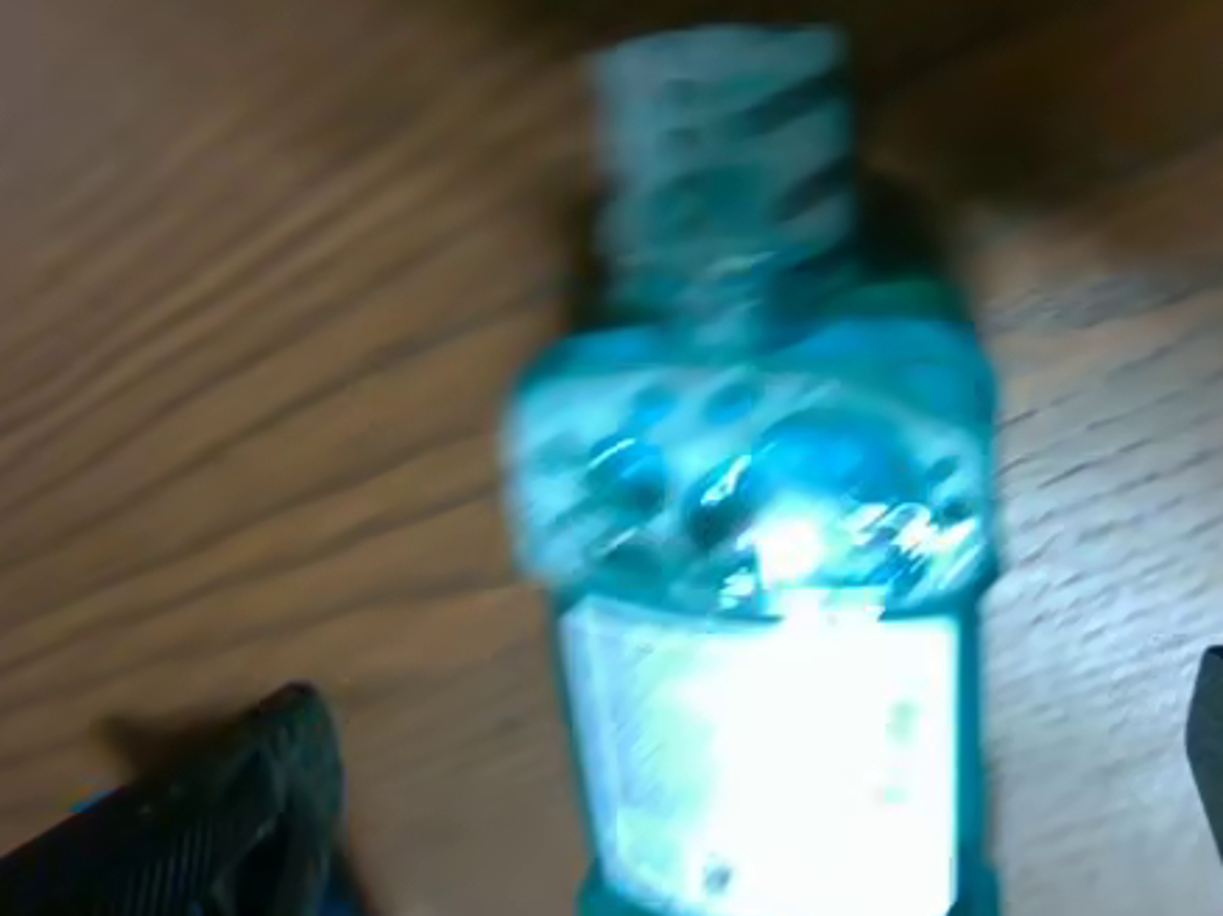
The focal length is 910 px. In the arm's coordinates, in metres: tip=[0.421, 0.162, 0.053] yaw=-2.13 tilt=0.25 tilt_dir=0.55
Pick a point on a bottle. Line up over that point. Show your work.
Bottle: at (752, 520)
Spot straight below the gripper: (779, 643)
Offset right in the picture ≈ -0.003 m
Offset up in the picture ≈ 0.017 m
Picture right, in the arm's axes = (cos(yaw), sin(yaw)) = (cos(-2.13), sin(-2.13)) = (-0.531, -0.848)
Picture up, in the arm's axes = (-sin(yaw), cos(yaw)) = (0.848, -0.531)
Move = offset right × picture right + offset up × picture up = -0.003 × (-0.531, -0.848) + 0.017 × (0.848, -0.531) = (0.016, -0.006) m
Goal = tip + move = (0.421, 0.162) + (0.016, -0.006) = (0.437, 0.156) m
Length of the move = √(0.016² + (-0.006)²) = 0.017 m
Lined up already (within 0.02 m)? 0.017 < 0.02, so yes
